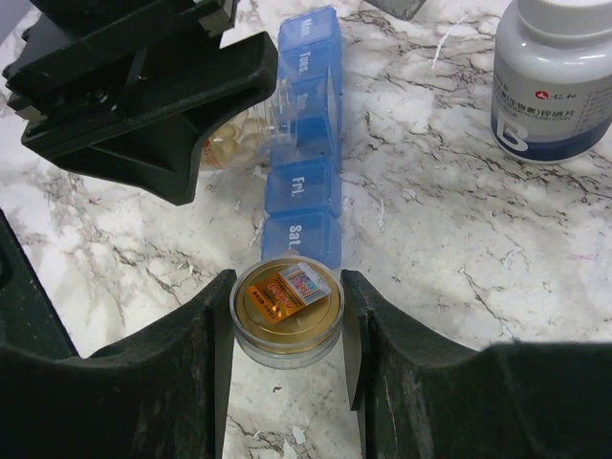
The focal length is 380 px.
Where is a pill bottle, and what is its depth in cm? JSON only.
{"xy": [243, 141], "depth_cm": 20.0}
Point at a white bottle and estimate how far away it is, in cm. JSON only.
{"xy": [551, 107], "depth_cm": 14.2}
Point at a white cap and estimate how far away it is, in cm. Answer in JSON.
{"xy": [570, 18], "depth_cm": 11.3}
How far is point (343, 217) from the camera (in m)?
0.213
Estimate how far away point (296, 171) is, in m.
0.207
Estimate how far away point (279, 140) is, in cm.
21.7
